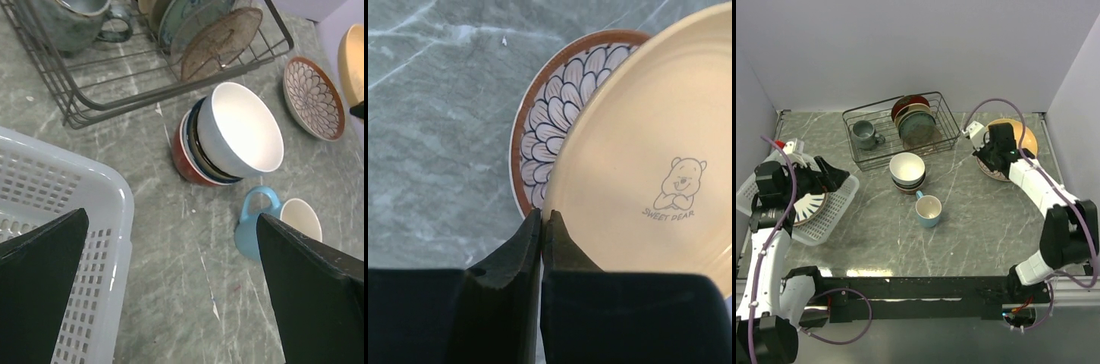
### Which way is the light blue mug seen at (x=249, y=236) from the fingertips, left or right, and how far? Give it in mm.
Right by 100 millimeters.

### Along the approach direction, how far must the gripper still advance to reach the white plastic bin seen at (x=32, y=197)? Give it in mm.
91 millimeters.

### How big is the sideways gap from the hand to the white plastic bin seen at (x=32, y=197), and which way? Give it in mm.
Left by 143 millimeters.

